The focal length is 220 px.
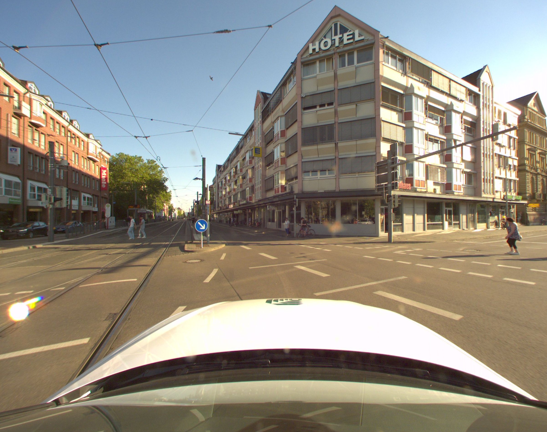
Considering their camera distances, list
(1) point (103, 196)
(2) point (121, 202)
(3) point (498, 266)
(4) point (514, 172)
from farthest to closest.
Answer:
(2) point (121, 202), (1) point (103, 196), (4) point (514, 172), (3) point (498, 266)

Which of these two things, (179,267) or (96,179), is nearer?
(179,267)

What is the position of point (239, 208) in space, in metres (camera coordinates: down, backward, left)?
(-1.44, -41.20, 6.29)

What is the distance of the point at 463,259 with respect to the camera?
7725mm

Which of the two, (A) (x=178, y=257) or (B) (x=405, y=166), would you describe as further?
(B) (x=405, y=166)

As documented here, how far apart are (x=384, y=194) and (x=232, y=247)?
36.7 ft

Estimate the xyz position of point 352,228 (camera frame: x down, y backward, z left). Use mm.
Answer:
(1065, -18899, -6901)

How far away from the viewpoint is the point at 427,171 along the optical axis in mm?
20944

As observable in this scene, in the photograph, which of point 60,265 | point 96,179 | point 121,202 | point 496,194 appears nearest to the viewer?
point 60,265

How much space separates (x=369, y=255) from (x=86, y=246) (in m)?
14.5

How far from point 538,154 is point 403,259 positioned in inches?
1938

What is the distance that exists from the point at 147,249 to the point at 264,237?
900 centimetres

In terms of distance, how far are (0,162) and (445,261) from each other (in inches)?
1504

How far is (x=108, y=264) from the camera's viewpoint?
25.3 feet

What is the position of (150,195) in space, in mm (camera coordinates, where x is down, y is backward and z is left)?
(-6285, -71070, 38676)

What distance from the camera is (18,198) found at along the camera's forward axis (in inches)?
987

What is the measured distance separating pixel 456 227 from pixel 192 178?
90.1ft

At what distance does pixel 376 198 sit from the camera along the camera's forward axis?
59.5ft

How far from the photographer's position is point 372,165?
17613mm

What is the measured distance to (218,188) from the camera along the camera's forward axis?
242 ft

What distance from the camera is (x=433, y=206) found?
27.9 meters

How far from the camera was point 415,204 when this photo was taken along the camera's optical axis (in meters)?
20.2

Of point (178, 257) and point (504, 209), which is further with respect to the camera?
point (504, 209)
